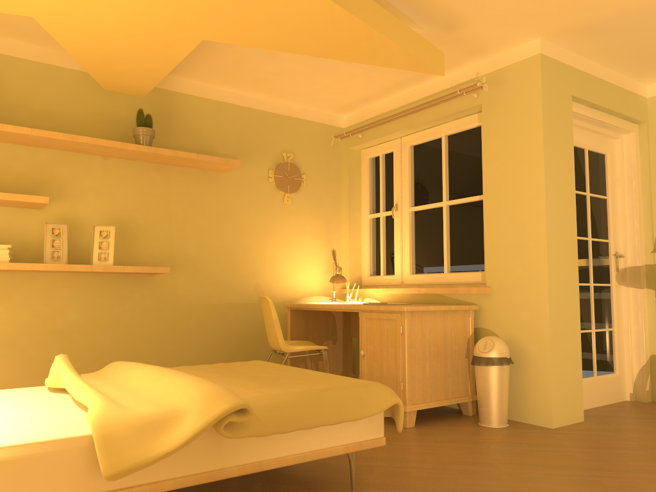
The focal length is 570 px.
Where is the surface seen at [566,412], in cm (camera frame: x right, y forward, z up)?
(145, 346, -101)

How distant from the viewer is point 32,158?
143 inches

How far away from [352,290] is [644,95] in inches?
107

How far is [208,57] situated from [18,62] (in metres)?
1.19

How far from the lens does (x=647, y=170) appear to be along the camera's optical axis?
433cm

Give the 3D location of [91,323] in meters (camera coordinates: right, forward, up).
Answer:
(-1.57, 3.77, -0.51)

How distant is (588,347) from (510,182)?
4.44 feet

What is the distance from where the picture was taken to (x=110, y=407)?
1770 millimetres

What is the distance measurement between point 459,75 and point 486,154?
658 millimetres

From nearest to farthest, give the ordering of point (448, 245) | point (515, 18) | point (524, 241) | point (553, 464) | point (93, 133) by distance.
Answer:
point (553, 464), point (515, 18), point (524, 241), point (93, 133), point (448, 245)

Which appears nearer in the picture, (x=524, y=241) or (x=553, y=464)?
(x=553, y=464)

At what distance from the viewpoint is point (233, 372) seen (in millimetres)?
2685

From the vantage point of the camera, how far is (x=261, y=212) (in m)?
4.59

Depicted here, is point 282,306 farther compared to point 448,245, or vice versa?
point 282,306

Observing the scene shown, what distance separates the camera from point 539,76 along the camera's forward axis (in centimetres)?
355

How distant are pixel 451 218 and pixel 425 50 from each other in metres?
1.37

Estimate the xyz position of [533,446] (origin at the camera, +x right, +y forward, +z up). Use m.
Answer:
(1.08, 2.98, -1.05)

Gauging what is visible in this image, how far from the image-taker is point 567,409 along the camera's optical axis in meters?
3.47

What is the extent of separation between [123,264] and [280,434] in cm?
230

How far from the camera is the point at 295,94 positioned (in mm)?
4582

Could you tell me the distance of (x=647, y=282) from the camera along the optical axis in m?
4.28

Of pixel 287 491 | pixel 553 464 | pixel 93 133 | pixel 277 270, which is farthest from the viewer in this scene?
pixel 277 270

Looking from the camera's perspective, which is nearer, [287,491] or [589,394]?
[287,491]
